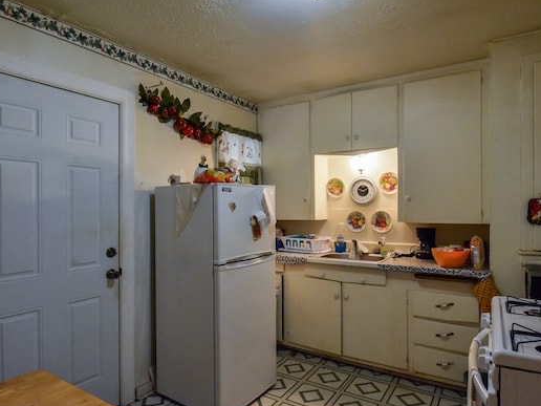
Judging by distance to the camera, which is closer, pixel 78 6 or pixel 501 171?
pixel 78 6

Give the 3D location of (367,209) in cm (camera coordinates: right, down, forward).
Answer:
(91, 6, 319)

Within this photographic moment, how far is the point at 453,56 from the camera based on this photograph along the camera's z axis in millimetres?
2356

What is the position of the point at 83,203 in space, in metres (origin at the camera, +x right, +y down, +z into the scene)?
(-1.10, 0.00, 1.98)

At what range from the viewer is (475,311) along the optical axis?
2225mm

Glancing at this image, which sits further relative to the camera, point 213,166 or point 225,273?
point 213,166

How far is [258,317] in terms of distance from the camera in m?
2.28

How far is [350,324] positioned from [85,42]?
265 centimetres

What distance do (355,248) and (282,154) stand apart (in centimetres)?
112

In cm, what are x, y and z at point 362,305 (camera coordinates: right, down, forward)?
(71, 79, 261)

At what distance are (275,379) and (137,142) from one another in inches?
75.7

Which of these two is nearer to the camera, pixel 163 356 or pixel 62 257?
pixel 62 257

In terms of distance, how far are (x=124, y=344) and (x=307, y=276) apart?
1458 millimetres

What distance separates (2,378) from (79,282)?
540 millimetres

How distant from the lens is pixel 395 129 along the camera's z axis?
272 centimetres

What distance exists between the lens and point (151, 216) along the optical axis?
2.38m

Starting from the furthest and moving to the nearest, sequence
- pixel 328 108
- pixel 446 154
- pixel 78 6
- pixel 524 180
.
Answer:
pixel 328 108, pixel 446 154, pixel 524 180, pixel 78 6

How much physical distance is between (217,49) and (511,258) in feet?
7.56

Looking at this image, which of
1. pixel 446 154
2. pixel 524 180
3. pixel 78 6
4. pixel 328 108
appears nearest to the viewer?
pixel 78 6

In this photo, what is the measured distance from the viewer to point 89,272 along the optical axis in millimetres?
2013

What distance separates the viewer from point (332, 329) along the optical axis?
2.73 meters

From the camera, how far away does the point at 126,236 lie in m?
2.20

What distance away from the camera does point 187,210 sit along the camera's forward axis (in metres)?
2.16
